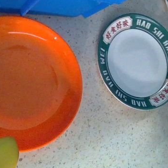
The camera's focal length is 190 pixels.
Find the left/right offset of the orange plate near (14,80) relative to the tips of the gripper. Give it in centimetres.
10.8 centimetres to the left
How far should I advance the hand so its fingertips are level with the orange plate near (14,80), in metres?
roughly 0.120 metres
